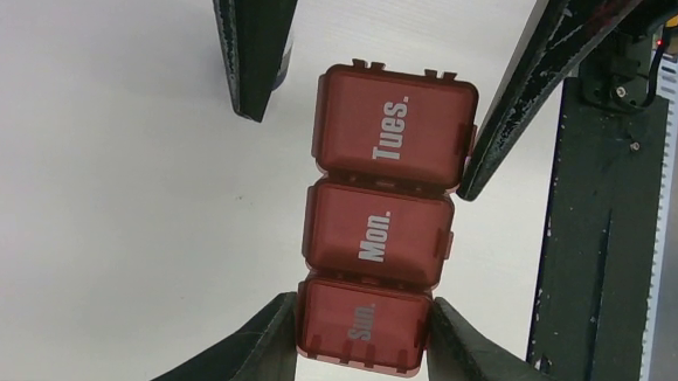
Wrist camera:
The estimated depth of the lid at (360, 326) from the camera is 13 cm.
